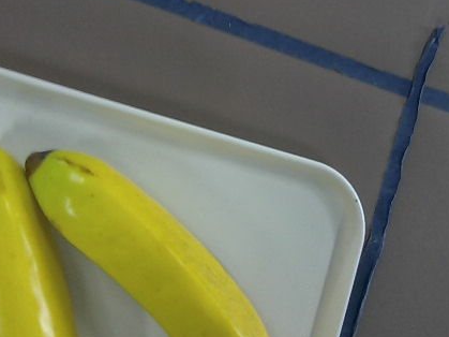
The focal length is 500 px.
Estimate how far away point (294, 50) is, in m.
0.27
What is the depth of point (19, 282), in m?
0.20
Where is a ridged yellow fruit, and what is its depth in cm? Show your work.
Position in the image: (99, 210)
Opposite edges: (120, 284), (180, 223)
Apparent size = √((180 - 120)² + (284 - 223)²) = 86 px
Physical size ≈ 3.6 cm
Depth = focal length × physical size / apparent size = 500 × 3.6 / 86 = 20.9 cm
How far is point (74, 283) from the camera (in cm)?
23.5
